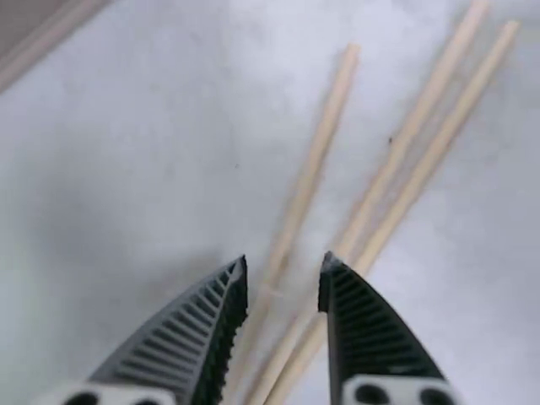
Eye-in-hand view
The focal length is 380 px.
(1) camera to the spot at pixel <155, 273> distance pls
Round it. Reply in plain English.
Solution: The camera is 15 centimeters from the spot at pixel <155, 273>.
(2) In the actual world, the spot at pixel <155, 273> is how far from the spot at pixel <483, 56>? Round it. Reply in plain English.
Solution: That's roughly 14 centimeters.
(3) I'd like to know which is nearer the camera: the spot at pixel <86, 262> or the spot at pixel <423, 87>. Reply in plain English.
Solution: I'd say the spot at pixel <423, 87>.
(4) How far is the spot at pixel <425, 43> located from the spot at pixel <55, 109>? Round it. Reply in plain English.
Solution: About 13 centimeters.
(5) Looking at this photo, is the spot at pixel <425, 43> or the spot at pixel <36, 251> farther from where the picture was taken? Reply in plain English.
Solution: Probably the spot at pixel <36, 251>.
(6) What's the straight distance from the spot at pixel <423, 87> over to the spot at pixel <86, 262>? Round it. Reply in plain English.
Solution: Straight line: 14 centimeters.
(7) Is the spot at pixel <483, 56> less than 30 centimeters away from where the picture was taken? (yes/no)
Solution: yes
